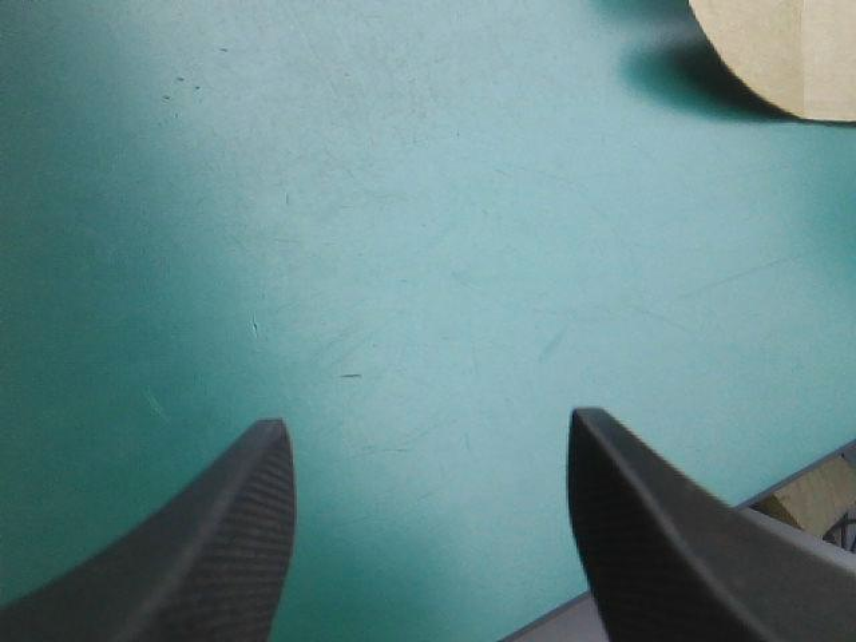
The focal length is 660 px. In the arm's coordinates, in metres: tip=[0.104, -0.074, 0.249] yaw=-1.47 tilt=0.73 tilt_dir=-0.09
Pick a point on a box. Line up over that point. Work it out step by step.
Box: at (789, 52)
Spot straight below the gripper: (360, 503)
Gap right in the image ≈ 0.225 m
Gap up in the image ≈ 0.224 m
Image right, in the arm's axes = (cos(yaw), sin(yaw)) = (cos(-1.47), sin(-1.47)) = (0.101, -0.995)
Image up, in the arm's axes = (-sin(yaw), cos(yaw)) = (0.995, 0.101)
Move = gap right · image right + gap up · image up = 0.225 · (0.101, -0.995) + 0.224 · (0.995, 0.101) = (0.246, -0.201) m
Goal = tip + move = (0.104, -0.074) + (0.246, -0.201) = (0.350, -0.275) m
Length of the move = √(0.246² + (-0.201)²) = 0.318 m
Lined up before moving (within 0.02 m)? 0.318 ≥ 0.02, so no
